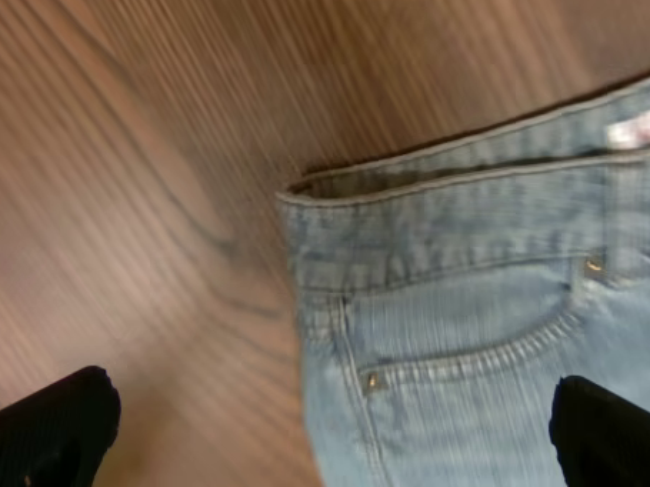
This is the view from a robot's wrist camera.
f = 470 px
approach-axis distance from fingertips to the denim shorts located at (522, 257) = 4 in
L/R of the denim shorts located at (522, 257) w.r.t. gripper = right
